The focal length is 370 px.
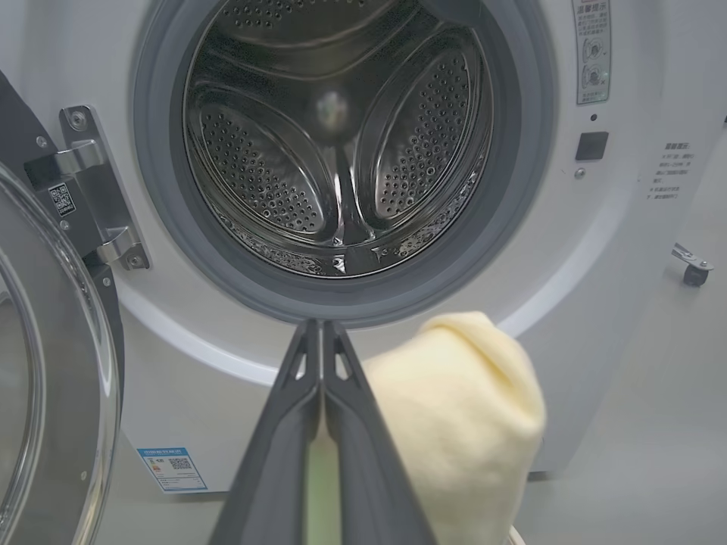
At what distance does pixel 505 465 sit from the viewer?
0.319 feet

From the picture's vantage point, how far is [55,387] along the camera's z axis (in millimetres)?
192

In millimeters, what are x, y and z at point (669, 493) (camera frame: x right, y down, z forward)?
(422, 306, 529)

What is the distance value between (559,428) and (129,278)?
525 millimetres

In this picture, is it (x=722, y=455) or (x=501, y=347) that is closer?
(x=501, y=347)

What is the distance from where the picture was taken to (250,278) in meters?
0.354

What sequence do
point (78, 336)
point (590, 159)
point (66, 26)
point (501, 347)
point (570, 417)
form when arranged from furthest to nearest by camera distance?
point (570, 417)
point (590, 159)
point (66, 26)
point (78, 336)
point (501, 347)

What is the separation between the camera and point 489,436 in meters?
0.095

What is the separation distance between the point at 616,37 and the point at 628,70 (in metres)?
0.026

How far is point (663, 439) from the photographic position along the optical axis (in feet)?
1.987

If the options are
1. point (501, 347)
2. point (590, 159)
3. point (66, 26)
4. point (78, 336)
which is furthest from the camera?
point (590, 159)

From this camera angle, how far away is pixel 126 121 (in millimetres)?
272

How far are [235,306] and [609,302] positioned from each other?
365 millimetres

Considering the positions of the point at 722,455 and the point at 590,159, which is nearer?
the point at 590,159

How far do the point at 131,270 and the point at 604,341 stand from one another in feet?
1.579

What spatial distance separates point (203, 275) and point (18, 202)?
0.689 feet

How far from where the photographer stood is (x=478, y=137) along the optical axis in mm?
336

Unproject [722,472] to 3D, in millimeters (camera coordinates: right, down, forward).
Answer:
(517, 288, 555)

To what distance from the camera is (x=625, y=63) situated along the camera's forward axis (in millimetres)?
291

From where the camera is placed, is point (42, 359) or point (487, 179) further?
point (487, 179)

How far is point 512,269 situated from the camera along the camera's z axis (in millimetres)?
374

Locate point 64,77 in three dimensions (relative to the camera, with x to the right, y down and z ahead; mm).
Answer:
(-218, -145, 245)

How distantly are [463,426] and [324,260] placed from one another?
306 mm
